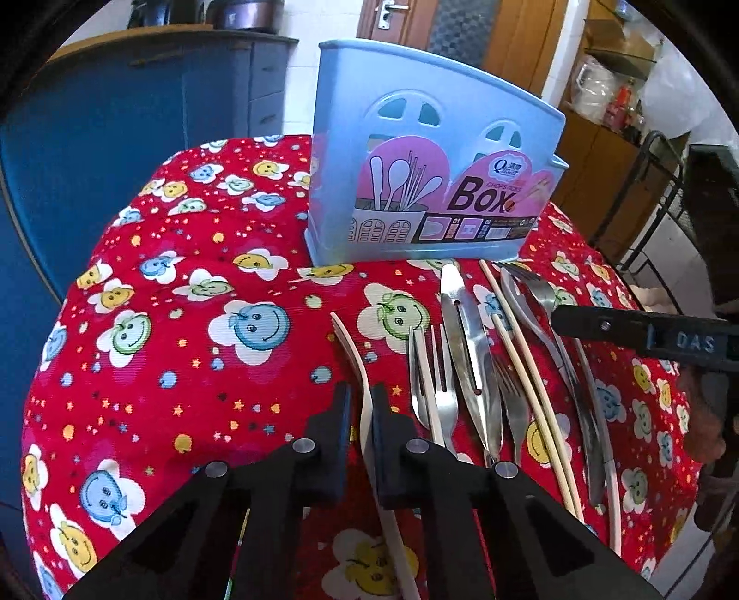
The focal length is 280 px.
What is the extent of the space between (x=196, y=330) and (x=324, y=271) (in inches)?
3.31

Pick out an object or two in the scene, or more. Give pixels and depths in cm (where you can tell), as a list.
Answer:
- blue cabinet (115,115)
- cream plastic fork (352,352): 13.0 cm
- blue utensil box (429,180): 14.0 cm
- red smiley tablecloth (184,323): 12.4 cm
- black wire rack (669,195)
- steel knife (464,341): 14.9 cm

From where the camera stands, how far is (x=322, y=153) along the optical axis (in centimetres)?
13.2

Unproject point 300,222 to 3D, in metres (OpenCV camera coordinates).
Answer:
(-0.051, -0.075, 0.218)

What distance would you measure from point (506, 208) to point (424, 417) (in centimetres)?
15.0

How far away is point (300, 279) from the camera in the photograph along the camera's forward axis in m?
0.168

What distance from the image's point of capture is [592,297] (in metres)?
0.210

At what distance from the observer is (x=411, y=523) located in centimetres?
9.2

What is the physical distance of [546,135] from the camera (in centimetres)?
12.6

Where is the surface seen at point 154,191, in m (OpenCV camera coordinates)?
(-0.225, -0.134, 0.223)

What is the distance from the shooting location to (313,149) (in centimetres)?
14.8

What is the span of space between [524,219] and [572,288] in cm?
7.6

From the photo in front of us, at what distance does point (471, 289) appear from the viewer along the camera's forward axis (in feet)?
0.578

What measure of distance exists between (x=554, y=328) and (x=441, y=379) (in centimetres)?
8.5

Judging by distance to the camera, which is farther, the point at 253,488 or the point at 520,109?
the point at 520,109

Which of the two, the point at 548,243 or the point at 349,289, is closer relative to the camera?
the point at 349,289

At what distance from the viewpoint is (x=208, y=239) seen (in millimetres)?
190

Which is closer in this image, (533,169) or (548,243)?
(533,169)
